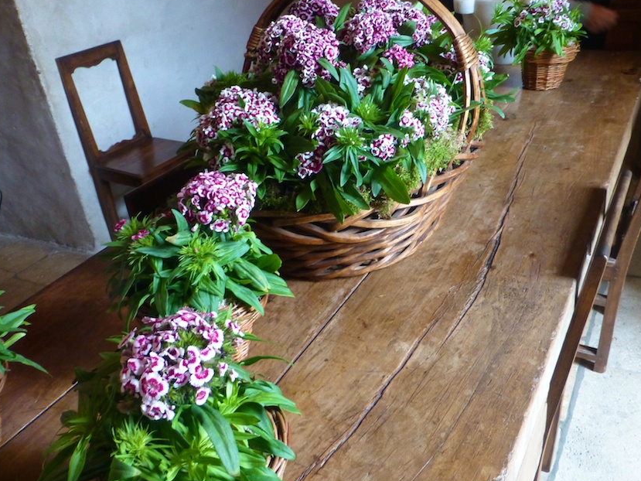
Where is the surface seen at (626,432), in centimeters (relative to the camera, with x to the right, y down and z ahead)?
(95, 59, 186)

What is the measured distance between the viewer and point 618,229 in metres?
2.19

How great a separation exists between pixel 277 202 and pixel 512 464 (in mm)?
575

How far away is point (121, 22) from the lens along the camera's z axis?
2.84 metres

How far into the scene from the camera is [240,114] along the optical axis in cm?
110

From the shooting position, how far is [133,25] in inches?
114

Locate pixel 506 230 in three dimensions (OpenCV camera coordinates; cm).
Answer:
(41, -2, 134)

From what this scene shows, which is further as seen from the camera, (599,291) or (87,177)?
(87,177)

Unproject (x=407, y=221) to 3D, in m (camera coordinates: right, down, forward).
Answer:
(0.16, -0.04, 1.15)

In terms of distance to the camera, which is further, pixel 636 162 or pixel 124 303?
pixel 636 162

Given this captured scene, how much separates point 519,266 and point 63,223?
94.5 inches

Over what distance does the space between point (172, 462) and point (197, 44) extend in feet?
9.71

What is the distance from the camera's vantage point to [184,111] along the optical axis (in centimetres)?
335

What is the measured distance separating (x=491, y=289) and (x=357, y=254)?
264 millimetres

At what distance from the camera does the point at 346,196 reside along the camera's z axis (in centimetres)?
105

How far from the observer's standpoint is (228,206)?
0.95m

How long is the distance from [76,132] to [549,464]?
2.27 metres

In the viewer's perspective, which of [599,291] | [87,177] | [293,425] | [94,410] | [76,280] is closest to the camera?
[94,410]

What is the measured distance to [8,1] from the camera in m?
2.41

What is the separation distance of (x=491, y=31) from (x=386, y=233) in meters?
1.13

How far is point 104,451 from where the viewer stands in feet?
2.29

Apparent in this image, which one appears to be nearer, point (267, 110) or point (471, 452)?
point (471, 452)

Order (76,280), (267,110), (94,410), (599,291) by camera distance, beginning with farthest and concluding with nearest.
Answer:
1. (599,291)
2. (76,280)
3. (267,110)
4. (94,410)
